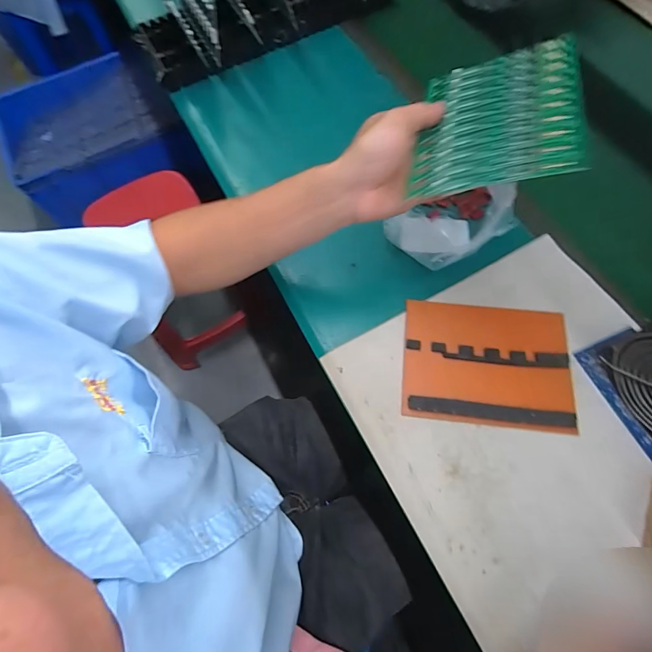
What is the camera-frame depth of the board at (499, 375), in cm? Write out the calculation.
Opposite edges: (403, 361), (572, 376)
Real span parallel to the image plane ≈ 18.1 cm
Span in the image = √((572 - 403)² + (376 - 361)²) = 170 px
Focal length ≈ 380 px
Depth = focal length · real span / span in the image = 380 · 18.1 / 170 = 40.5 cm
